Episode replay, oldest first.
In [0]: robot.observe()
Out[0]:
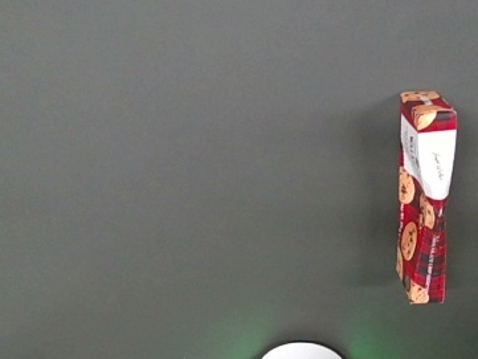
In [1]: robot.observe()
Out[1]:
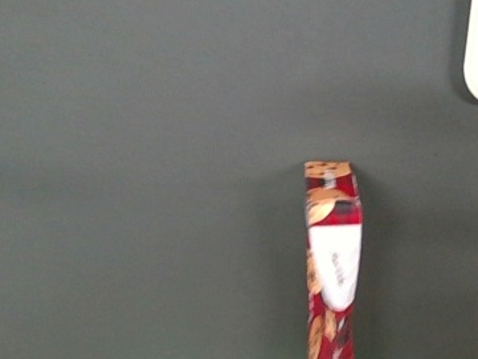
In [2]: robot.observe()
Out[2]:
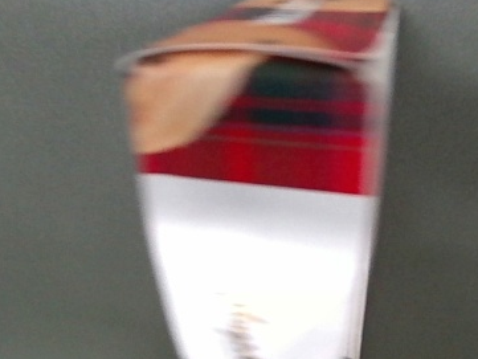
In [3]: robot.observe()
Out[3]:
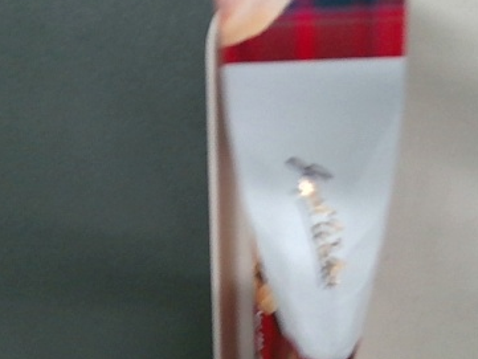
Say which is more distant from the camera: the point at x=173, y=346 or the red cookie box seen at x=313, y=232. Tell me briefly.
The point at x=173, y=346, it's more distant.
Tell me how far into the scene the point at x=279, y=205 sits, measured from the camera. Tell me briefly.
Around 127 mm.
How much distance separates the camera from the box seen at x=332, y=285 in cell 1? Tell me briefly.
Estimated at 414 mm.
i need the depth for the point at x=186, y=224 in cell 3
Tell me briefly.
The depth is 235 mm.
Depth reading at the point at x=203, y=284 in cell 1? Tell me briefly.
Approximately 536 mm.
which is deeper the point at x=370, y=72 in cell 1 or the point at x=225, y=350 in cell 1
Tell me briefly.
Looks like the point at x=225, y=350 in cell 1.
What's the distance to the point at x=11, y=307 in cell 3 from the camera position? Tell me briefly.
Close to 259 mm.
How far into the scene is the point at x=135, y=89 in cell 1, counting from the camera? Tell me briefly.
That's 463 mm.
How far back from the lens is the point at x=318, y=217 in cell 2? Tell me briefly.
Maybe 92 mm.
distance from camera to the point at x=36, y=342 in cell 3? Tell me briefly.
264 mm from the camera.
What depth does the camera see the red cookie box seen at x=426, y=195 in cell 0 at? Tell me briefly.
Somewhere near 536 mm.
